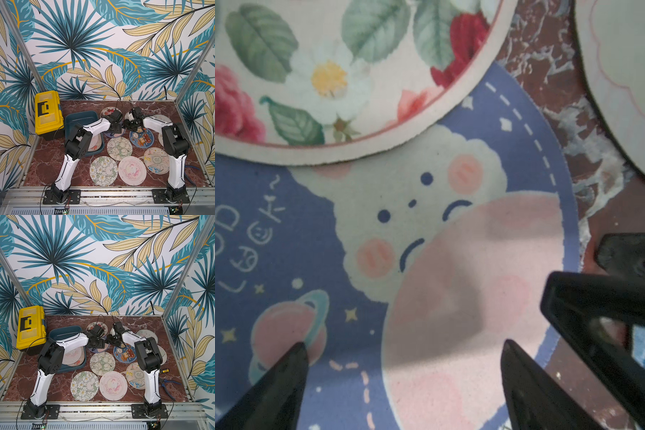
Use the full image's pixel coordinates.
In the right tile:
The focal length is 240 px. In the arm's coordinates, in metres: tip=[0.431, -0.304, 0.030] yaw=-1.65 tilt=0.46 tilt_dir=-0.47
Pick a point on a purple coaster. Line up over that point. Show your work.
Purple coaster: at (284, 242)
Where the gripper would land: (400, 338)
Offset right in the image ≈ -0.045 m
Offset up in the image ≈ 0.040 m
Image right, in the arm's axes = (cos(yaw), sin(yaw)) = (cos(-1.65), sin(-1.65)) = (-0.079, -0.997)
Image up, in the arm's axes = (-sin(yaw), cos(yaw)) = (0.997, -0.079)
Move = offset right × image right + offset up × image up = -0.045 × (-0.079, -0.997) + 0.040 × (0.997, -0.079) = (0.043, 0.042) m
Goal = tip + move = (0.431, -0.304) + (0.043, 0.042) = (0.474, -0.262) m
Distance to move = √(0.043² + 0.042²) = 0.060 m
Lined up to begin with (within 0.02 m)? 0.060 ≥ 0.02, so no
